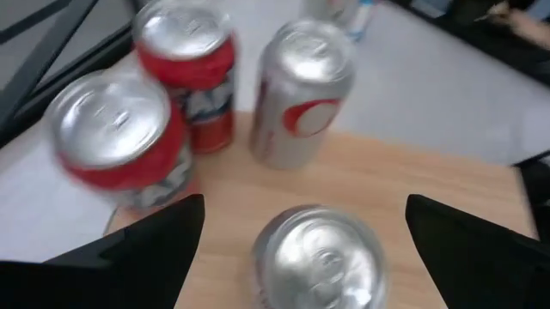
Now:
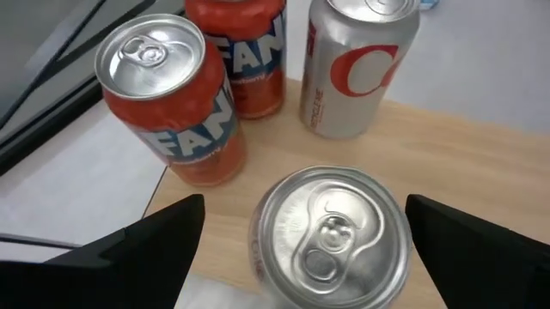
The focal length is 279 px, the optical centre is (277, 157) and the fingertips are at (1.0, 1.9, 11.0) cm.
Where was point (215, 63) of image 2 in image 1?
[178, 120]
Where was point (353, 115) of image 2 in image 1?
[301, 150]
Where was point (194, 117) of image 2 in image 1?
[159, 174]
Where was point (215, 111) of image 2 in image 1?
[178, 164]
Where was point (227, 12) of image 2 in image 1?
[186, 68]
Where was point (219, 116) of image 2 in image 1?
[182, 167]
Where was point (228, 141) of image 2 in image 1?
[187, 184]
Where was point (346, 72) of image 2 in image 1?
[296, 119]
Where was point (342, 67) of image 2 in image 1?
[292, 115]
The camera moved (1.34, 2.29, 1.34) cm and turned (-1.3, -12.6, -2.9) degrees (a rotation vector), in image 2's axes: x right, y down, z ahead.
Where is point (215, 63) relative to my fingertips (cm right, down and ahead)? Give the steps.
Same point in image 1: (178, 120)
Lens distortion: small
With the camera's turn undone = (178, 120) rotated by (1.3, 12.6, 2.9) degrees = (245, 112)
Parallax in y = 112 − 63 = 49 px
Pixels from centre = 112 − 157 = -45 px
Depth = (focal length × move down − pixels from centre × move ahead) / parallax = (279 × 2.29 − (-45) × 1.34) / 49 = (638.91 − (-60.3)) / 49 = 699.21 / 49 = 14.3 cm
Right of the camera = (x − centre x) × depth / focal length = (215 − 277) × 14.3 / 279 = -3.2 cm
Down from the camera = (y − centre y) × depth / focal length = (63 − 157) × 14.3 / 279 = -4.8 cm
From the fingertips = (right, down, depth) − fingertips = (-3.2, -4.8, 14.3) − (1.0, 1.9, 11.0) = (-4.2, -6.7, 3.3) cm
Between the fingers? no
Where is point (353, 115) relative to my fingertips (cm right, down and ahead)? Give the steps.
Same point in image 1: (301, 150)
Lens distortion: small
With the camera's turn undone = (301, 150) rotated by (1.3, 12.6, 2.9) degrees = (366, 146)
Parallax in y = 146 − 115 = 31 px
Pixels from centre = 146 − 157 = -11 px
Depth = (focal length × move down − pixels from centre × move ahead) / parallax = (279 × 2.29 − (-11) × 1.34) / 31 = (638.91 − (-14.74)) / 31 = 653.65 / 31 = 21.1 cm
Right of the camera = (x − centre x) × depth / focal length = (353 − 277) × 21.1 / 279 = 5.7 cm
Down from the camera = (y − centre y) × depth / focal length = (115 − 157) × 21.1 / 279 = -3.2 cm
From the fingertips = (right, down, depth) − fingertips = (5.7, -3.2, 21.1) − (1.0, 1.9, 11.0) = (4.7, -5.1, 10.1) cm
Between the fingers? no
